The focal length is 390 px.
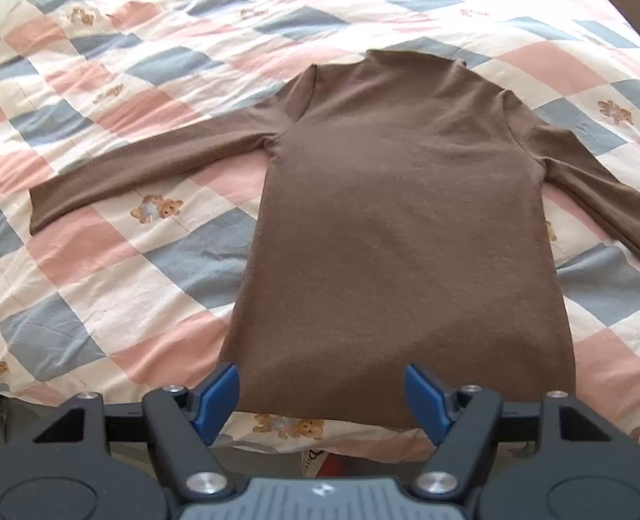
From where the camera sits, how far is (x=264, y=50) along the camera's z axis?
67.8 centimetres

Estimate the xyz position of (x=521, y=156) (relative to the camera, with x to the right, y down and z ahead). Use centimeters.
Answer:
(27.6, -14.6, 48.1)

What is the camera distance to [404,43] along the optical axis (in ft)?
2.076

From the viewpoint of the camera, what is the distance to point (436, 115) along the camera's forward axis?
547 millimetres

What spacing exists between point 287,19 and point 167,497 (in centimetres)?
86.1

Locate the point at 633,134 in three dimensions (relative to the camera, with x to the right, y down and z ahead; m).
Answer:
(0.567, -0.236, 0.520)

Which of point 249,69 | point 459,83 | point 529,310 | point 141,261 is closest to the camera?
point 529,310

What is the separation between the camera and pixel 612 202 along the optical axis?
0.446 metres

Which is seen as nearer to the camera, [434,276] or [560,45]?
[434,276]

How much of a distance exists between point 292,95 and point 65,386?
1.700 feet

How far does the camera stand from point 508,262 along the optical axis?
16.47 inches

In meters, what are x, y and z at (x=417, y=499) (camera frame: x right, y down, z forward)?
(0.016, 0.040, 0.056)

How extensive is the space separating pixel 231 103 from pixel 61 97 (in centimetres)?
40.4

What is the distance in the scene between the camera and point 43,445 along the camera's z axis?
60mm

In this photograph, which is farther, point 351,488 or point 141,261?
point 141,261

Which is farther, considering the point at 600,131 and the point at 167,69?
the point at 167,69

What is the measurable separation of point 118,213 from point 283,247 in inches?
10.05

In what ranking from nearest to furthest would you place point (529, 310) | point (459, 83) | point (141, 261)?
point (529, 310)
point (141, 261)
point (459, 83)

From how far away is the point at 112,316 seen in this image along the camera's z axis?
0.434 m

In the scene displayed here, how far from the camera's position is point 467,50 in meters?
0.604

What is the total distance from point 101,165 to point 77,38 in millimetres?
491

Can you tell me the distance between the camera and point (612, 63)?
0.566 m

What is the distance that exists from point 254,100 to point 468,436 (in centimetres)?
63.1
